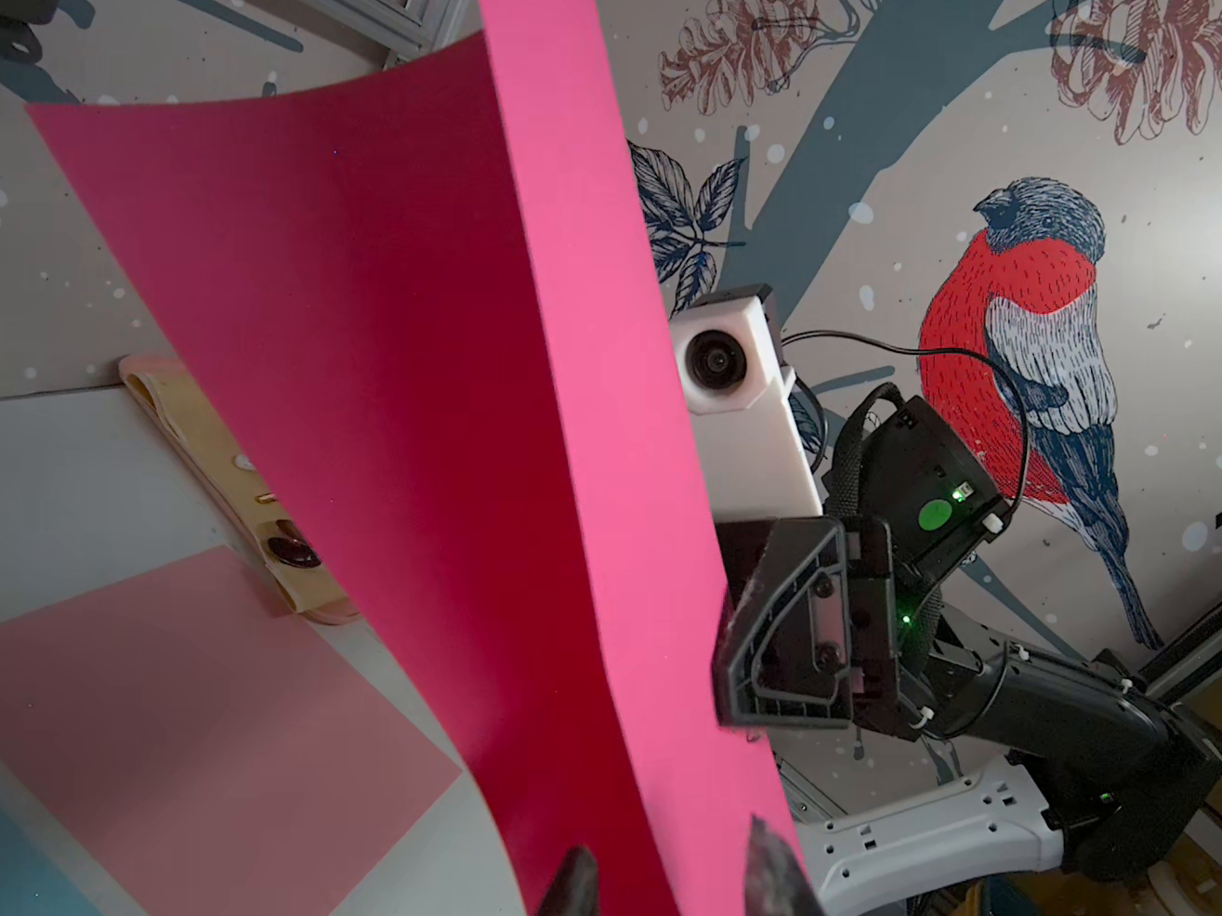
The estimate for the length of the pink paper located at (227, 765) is 11.6 inches.
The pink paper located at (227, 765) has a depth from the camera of 17.8 inches.
